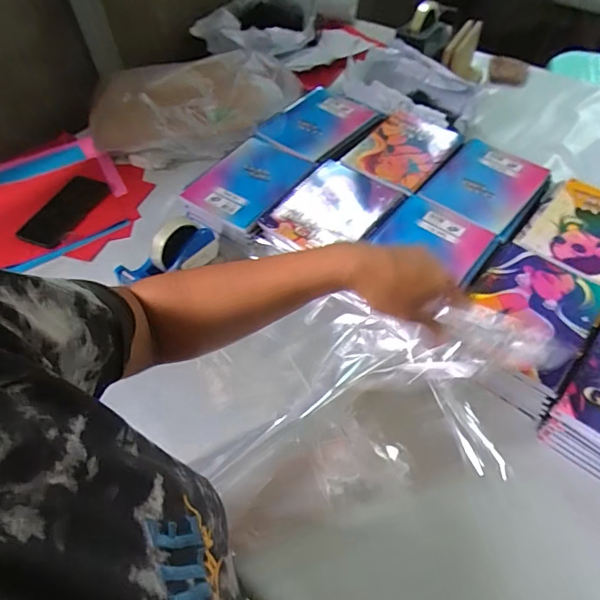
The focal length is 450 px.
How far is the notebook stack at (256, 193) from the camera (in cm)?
78.3
